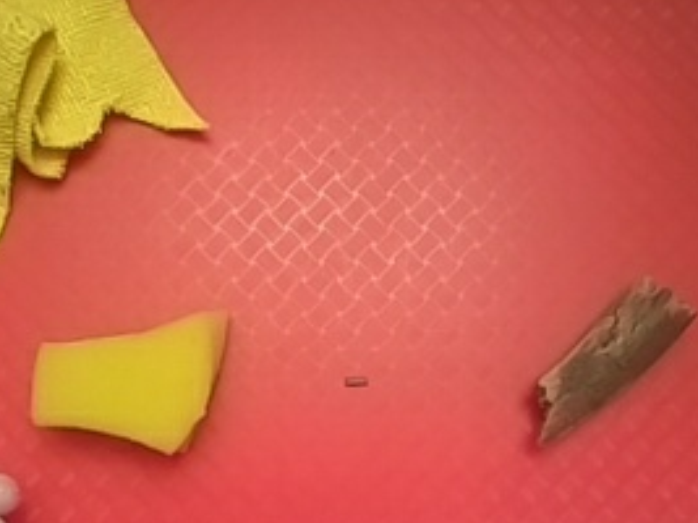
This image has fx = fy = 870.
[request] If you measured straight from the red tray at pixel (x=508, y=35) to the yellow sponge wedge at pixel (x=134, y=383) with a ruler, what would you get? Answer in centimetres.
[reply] 17.3cm.
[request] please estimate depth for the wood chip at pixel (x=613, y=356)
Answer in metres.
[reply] 0.273m.
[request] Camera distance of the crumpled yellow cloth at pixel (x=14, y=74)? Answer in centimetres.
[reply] 27.2cm.
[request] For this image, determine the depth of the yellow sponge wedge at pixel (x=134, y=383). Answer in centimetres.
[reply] 27.2cm.
